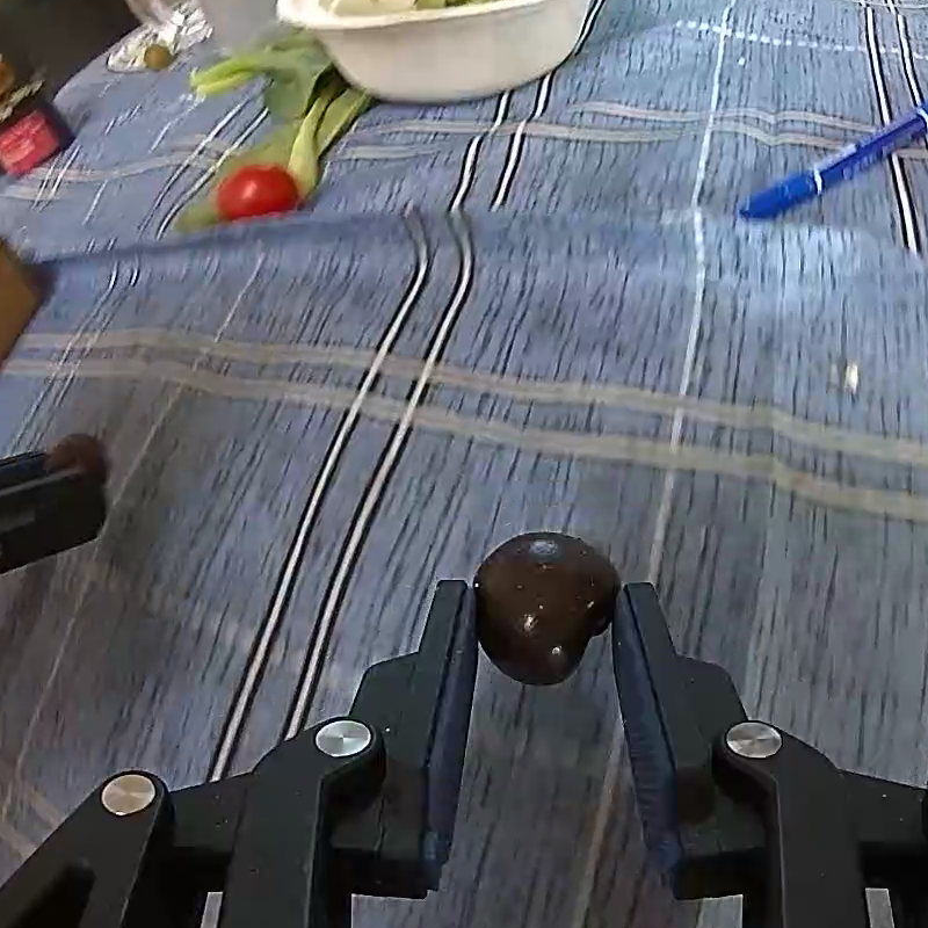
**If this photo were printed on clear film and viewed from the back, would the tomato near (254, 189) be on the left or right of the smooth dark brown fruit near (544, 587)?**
right

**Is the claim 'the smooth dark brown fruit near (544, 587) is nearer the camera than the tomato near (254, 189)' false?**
no

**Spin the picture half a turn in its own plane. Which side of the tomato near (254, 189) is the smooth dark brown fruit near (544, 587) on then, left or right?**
left

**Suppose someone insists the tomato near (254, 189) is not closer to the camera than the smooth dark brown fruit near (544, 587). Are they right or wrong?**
right

